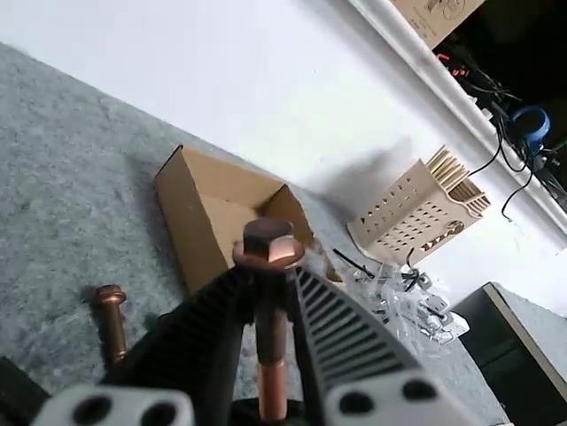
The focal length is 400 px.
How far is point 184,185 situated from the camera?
0.347 m

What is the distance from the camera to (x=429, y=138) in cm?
66.6

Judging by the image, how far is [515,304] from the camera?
3.965 feet

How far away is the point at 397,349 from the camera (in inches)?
3.38

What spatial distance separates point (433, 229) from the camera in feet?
2.104

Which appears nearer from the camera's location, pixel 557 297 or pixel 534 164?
pixel 534 164

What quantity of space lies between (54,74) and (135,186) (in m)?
0.149

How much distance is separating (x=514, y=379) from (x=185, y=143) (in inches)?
47.33

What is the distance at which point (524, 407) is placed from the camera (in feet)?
3.786

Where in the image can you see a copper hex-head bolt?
(271,337)

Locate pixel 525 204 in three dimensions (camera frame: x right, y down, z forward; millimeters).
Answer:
(543, -21, 896)

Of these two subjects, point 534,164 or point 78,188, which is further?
point 534,164

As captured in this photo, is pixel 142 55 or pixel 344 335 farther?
pixel 142 55

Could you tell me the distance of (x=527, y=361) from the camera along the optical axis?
1158 mm

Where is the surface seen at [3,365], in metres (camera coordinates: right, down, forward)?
(-0.128, 0.069, 0.183)

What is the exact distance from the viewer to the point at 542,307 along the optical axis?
1.488m

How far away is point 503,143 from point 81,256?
690mm

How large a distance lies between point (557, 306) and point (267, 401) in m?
1.782
